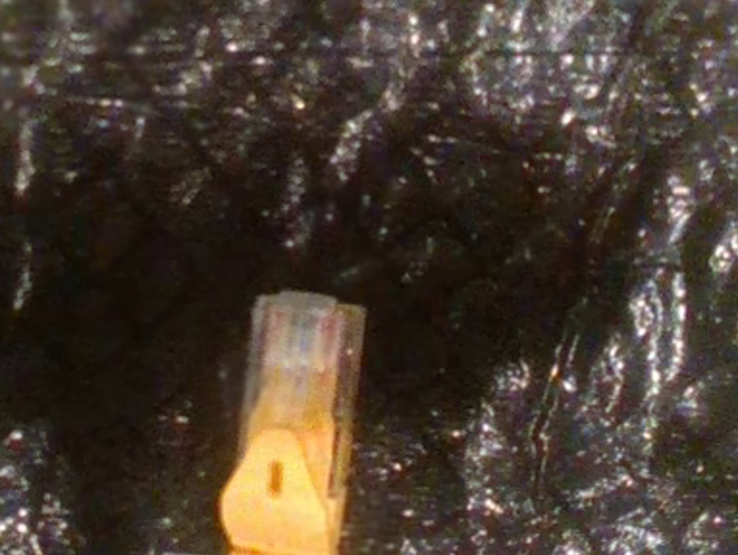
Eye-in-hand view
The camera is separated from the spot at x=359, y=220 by 129 mm.
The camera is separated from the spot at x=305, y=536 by 125 mm.
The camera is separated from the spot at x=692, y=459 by 147 mm.
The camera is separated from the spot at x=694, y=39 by 128 mm.
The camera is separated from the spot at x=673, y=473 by 147 mm.
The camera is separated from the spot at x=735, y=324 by 141 mm.
